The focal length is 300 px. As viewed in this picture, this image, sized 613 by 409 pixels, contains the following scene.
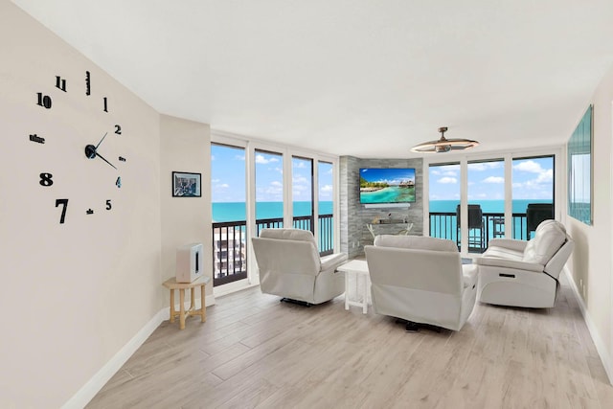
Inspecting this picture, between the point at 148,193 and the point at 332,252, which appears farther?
the point at 332,252

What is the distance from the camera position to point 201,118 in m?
3.67

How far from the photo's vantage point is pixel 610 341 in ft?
7.44

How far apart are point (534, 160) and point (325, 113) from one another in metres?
5.15

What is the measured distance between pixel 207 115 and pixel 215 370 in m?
2.66

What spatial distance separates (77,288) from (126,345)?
0.89 metres

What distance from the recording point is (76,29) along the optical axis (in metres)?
1.79

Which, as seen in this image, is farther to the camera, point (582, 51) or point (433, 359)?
point (433, 359)

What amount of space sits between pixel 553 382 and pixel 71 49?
160 inches

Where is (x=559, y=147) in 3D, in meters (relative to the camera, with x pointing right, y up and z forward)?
(4.84, 1.10, 5.79)

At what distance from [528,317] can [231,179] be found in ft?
14.1

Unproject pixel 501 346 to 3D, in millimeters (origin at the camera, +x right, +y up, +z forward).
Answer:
(1763, -1282, 2740)

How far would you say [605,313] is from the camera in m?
2.46

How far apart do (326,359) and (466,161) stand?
19.0ft

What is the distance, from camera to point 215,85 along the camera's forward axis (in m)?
2.65

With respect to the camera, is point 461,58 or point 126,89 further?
point 126,89

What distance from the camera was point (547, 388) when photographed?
2125 millimetres

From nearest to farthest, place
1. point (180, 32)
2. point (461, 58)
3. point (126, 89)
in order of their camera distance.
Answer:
point (180, 32) < point (461, 58) < point (126, 89)

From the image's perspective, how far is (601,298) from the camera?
2.64 m

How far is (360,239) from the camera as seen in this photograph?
23.9 ft

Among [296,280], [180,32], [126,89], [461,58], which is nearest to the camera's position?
[180,32]

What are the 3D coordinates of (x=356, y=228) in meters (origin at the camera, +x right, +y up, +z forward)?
(1.19, -0.57, 7.15)

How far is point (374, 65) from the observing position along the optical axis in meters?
2.27
